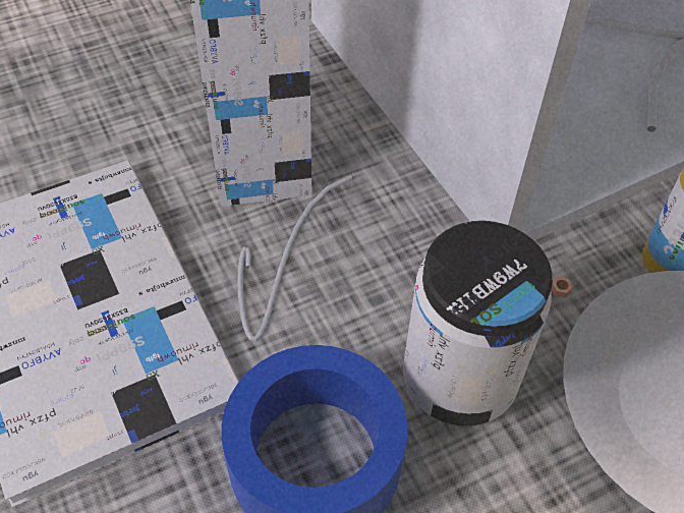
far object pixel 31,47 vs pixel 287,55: pixel 31,47
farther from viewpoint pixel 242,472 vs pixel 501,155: pixel 501,155
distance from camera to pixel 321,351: 55.1cm
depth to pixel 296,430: 57.2cm
